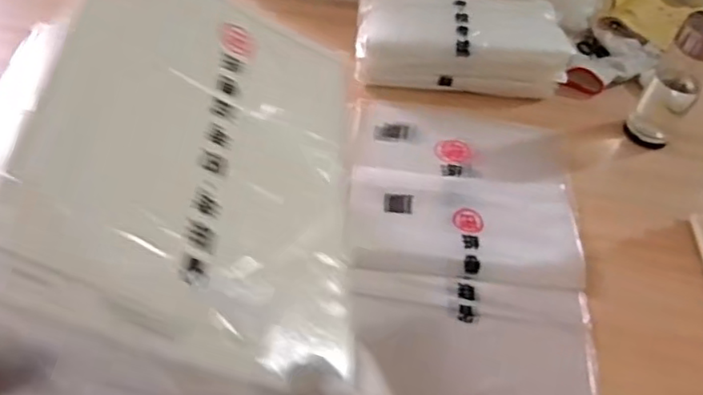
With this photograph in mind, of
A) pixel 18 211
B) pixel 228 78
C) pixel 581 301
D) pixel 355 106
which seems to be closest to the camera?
pixel 18 211

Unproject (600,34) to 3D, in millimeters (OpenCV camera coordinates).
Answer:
(404, -267, 1022)

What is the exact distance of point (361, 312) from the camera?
0.68 metres

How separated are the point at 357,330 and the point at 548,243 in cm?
25.9

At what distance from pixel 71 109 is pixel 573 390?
1.828 feet

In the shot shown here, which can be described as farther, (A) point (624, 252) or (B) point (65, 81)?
(A) point (624, 252)

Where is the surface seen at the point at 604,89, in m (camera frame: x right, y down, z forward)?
(0.375, -0.163, 0.938)

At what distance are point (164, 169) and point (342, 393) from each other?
7.77 inches

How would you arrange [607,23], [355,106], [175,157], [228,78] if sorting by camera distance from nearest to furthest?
[175,157] < [228,78] < [355,106] < [607,23]

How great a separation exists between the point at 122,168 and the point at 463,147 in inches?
22.09

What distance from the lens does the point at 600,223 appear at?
794 mm

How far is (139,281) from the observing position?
36.7cm

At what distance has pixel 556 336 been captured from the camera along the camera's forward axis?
0.70 metres

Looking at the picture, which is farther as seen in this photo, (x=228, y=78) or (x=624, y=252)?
(x=624, y=252)

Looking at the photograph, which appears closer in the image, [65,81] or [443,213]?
[65,81]

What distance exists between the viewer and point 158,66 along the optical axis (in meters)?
0.47

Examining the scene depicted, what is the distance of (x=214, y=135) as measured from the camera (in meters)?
0.49

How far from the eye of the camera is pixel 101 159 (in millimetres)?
388

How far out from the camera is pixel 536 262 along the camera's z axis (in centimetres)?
73.6

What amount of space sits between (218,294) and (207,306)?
0.01m

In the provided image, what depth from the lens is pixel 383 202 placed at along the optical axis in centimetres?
79.0

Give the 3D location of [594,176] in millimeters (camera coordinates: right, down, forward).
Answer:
(324, -30, 852)

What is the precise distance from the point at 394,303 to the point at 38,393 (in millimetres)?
459
